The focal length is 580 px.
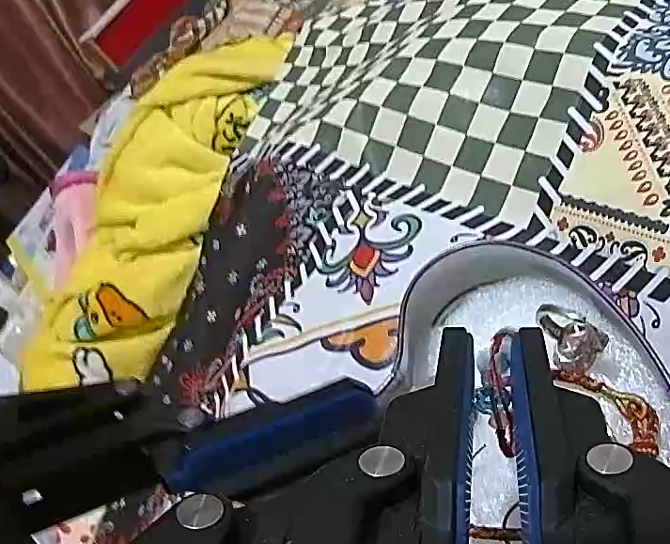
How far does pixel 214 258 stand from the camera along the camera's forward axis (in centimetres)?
31.2

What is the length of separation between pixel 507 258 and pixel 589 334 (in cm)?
3.6

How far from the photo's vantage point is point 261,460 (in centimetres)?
13.5

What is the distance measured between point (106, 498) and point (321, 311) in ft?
0.39

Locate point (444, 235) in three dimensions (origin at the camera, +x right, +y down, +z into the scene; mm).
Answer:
(43, -14, 224)

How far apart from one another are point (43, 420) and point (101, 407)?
1.9 centimetres

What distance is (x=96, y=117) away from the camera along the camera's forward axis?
129.0 cm

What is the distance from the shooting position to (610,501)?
0.07 m

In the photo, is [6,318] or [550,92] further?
[6,318]

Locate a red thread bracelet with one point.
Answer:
(496,383)

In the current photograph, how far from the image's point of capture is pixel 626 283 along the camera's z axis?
17.6cm

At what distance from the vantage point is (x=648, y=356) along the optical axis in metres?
0.14

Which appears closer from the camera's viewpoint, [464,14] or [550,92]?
[550,92]

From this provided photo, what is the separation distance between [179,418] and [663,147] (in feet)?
0.57

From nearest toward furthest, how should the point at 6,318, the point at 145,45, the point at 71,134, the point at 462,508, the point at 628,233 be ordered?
the point at 462,508, the point at 628,233, the point at 6,318, the point at 145,45, the point at 71,134

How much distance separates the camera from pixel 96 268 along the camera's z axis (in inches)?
19.62

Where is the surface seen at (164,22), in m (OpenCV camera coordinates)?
(-0.381, -0.500, 1.106)

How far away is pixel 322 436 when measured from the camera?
5.81 inches

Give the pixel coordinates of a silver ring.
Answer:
(572, 330)
